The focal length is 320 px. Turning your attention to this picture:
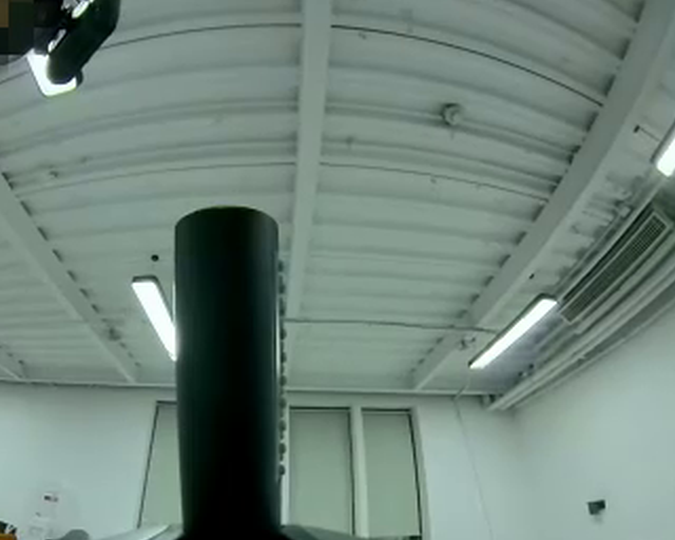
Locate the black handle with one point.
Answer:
[230,456]

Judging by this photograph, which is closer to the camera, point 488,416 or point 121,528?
point 121,528

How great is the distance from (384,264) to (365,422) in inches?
94.23

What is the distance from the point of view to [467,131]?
1931 mm

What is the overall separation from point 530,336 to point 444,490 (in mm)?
2094

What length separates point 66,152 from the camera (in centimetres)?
150.1

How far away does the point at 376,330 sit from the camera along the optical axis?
336.9cm

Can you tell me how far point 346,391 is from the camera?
398.4 centimetres

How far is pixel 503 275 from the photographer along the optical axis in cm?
280.5

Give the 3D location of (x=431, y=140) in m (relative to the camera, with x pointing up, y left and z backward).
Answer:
(0.753, -0.554, -1.958)

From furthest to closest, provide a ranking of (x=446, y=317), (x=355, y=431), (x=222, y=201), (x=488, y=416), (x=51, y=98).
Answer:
(x=488, y=416) > (x=355, y=431) > (x=446, y=317) > (x=222, y=201) > (x=51, y=98)

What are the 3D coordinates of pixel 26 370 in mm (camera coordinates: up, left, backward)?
(-1155, 4332, -2964)

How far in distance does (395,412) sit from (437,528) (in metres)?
1.591

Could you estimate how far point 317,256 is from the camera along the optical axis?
2.524 meters

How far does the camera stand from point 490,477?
365.4cm

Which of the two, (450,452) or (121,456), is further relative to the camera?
(450,452)

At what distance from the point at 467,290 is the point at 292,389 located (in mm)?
2290

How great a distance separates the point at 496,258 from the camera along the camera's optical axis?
274.2cm
